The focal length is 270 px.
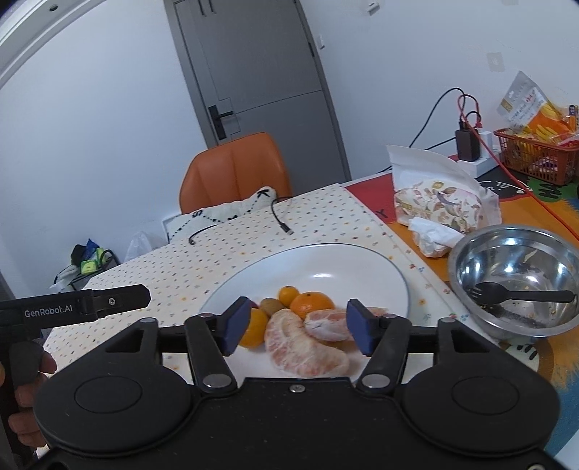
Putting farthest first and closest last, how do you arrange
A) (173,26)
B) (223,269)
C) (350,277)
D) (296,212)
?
1. (173,26)
2. (296,212)
3. (223,269)
4. (350,277)

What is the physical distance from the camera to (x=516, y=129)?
0.43 metres

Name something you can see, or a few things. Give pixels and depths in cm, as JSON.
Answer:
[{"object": "brownish-green fruit", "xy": [273, 305], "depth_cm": 26.2}, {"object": "white plate", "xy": [326, 260], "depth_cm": 30.7}, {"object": "whole mandarin", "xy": [310, 304], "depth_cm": 23.2}, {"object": "floral tissue pack", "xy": [439, 206], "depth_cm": 30.4}, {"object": "steel bowl", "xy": [513, 260], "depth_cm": 20.2}, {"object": "black fork", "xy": [521, 294], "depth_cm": 18.0}]

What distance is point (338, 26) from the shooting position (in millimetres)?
1097

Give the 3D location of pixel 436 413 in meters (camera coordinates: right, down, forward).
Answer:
(0.029, 0.036, 0.042)

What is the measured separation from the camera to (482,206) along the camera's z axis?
0.27 meters

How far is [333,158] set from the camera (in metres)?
1.83

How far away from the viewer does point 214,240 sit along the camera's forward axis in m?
0.54

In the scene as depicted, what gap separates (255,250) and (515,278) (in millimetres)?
373

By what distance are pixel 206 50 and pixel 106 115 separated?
809mm

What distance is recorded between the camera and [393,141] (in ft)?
3.80

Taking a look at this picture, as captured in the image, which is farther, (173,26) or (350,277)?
(173,26)

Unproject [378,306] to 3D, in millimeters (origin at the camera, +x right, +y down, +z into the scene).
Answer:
(74, 62, 235)

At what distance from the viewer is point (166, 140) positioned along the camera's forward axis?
1.54 m

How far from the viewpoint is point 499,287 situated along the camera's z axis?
0.653 ft

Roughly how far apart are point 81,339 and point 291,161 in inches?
64.53

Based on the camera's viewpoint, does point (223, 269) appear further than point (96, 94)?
No

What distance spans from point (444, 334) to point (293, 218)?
0.45 meters
